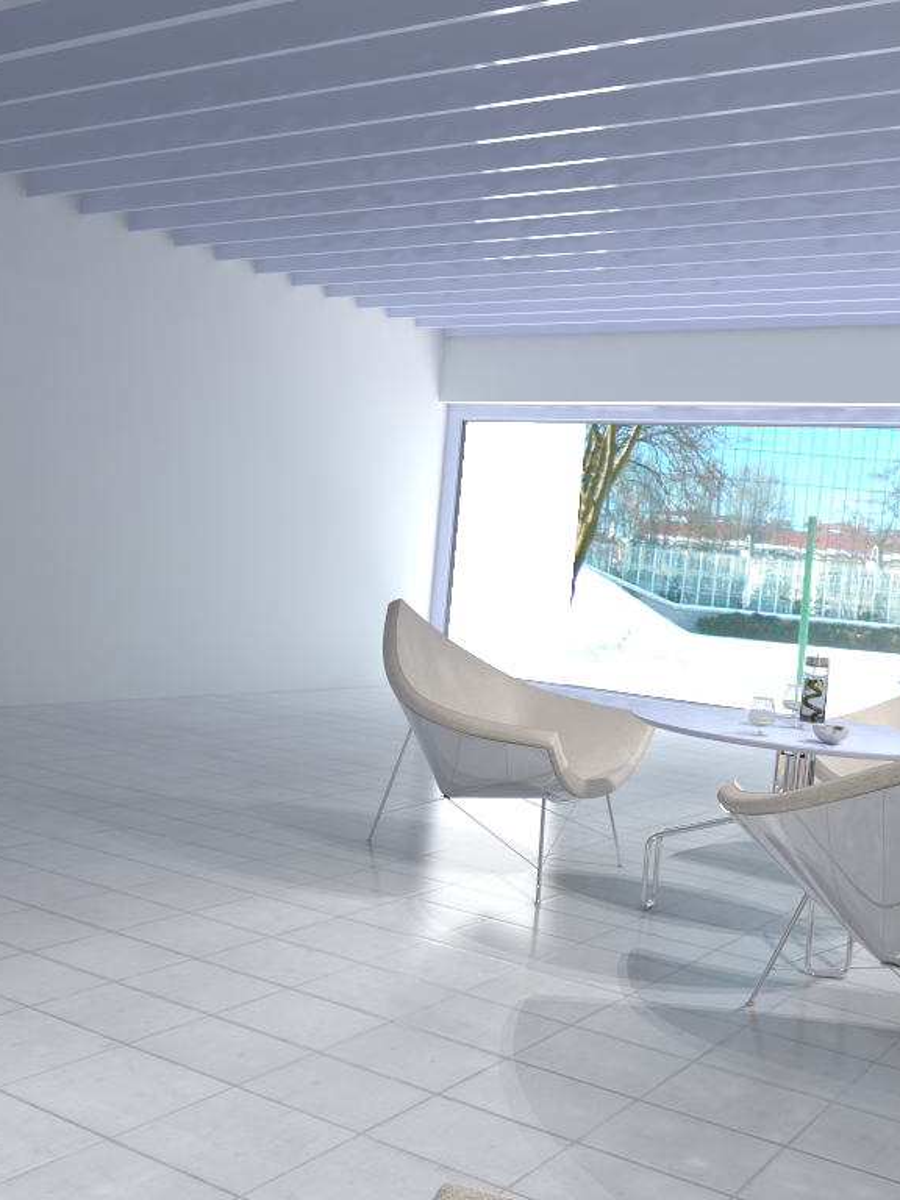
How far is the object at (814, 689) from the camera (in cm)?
353.3
